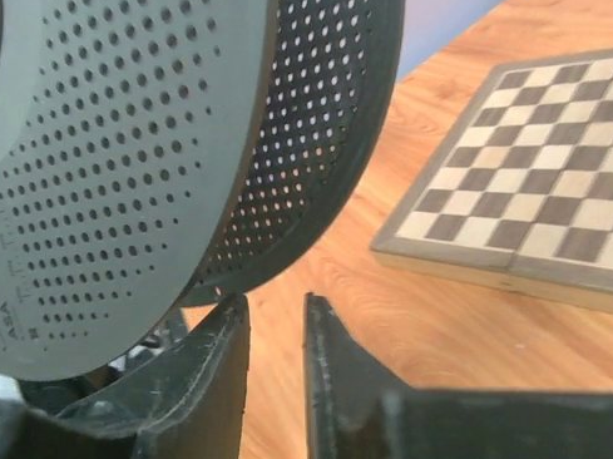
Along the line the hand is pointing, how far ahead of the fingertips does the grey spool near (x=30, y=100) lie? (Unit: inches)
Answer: 0.7 in.
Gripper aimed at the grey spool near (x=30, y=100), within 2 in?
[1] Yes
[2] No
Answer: 2
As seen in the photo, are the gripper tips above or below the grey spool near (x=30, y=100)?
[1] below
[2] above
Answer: 1
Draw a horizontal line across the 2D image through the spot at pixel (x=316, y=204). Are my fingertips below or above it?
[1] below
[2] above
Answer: 1
